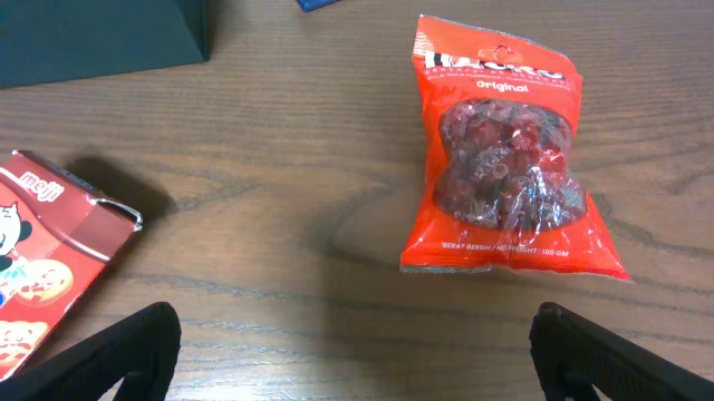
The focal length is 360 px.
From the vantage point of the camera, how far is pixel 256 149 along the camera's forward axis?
22.9cm

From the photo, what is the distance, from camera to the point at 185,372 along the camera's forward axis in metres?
0.182

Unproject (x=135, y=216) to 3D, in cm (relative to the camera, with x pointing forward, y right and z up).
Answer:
(18.7, -11.3, -0.9)

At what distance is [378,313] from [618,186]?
0.171m

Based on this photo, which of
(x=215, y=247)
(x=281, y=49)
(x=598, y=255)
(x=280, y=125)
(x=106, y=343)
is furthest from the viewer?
(x=281, y=49)

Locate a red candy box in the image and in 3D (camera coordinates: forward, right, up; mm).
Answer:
(45, 256), at (160, -137, -26)

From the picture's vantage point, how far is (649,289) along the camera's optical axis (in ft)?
0.665

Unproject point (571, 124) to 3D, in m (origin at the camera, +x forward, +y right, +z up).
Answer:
(0.204, 0.124, 0.042)

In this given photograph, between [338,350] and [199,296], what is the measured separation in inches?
3.17

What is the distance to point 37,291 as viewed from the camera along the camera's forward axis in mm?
160

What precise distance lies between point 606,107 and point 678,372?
0.240 m

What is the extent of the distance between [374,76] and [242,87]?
0.298 feet

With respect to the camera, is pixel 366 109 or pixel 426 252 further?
pixel 366 109

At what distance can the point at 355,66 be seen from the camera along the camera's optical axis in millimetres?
256

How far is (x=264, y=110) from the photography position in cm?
24.0

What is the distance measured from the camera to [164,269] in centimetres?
20.0

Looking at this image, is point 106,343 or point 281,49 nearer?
point 106,343

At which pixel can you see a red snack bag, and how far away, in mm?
(503,156), 186 mm

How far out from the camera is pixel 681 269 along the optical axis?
8.17 inches
